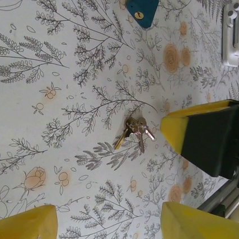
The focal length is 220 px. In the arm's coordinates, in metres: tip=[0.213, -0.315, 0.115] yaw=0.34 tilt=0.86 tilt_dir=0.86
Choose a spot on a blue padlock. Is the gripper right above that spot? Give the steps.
Blue padlock: pixel (143, 11)
Spot straight below the gripper: (16, 175)
Gap right in the image ≈ 0.133 m
Gap up in the image ≈ 0.156 m
Image right, in the arm's axes = (cos(yaw), sin(yaw)) = (cos(0.34), sin(0.34)) = (0.943, 0.333)
Image up, in the arm's axes = (-sin(yaw), cos(yaw)) = (-0.333, 0.943)
Move = gap right × image right + gap up × image up = 0.133 × (0.943, 0.333) + 0.156 × (-0.333, 0.943) = (0.073, 0.191) m
New position = tip + move = (0.213, -0.315) + (0.073, 0.191) = (0.286, -0.124) m
Length of the move = √(0.073² + 0.191²) = 0.204 m
Lined up (within 0.02 m)? 0.204 ≥ 0.02, so no
